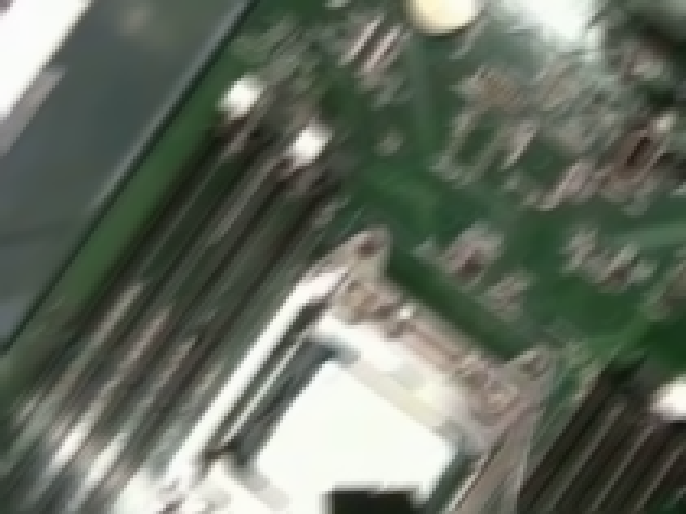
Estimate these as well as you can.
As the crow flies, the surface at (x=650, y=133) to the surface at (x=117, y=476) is 16.7 cm.
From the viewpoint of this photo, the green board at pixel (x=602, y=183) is 24.8 cm away.
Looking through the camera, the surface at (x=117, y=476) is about 24.6 cm away.
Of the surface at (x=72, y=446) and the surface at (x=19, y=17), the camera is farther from the surface at (x=72, y=446).
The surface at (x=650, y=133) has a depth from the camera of 23.6 cm.
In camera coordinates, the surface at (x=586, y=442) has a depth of 24.9 cm.
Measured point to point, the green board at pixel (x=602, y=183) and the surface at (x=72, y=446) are 15.9 cm apart.
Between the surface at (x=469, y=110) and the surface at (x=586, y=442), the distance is 9.4 cm.
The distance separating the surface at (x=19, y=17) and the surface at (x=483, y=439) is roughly 18.4 cm.
